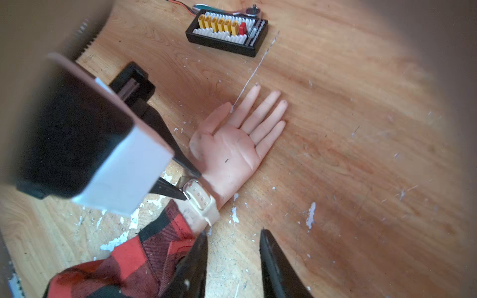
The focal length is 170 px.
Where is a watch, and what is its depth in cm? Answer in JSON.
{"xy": [202, 202], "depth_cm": 16.9}
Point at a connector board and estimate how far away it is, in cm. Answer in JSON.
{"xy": [222, 31], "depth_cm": 30.7}
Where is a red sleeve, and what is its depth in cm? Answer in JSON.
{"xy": [136, 272], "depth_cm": 14.7}
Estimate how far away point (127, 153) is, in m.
0.063
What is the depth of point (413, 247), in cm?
17.2
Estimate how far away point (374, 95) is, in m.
0.239
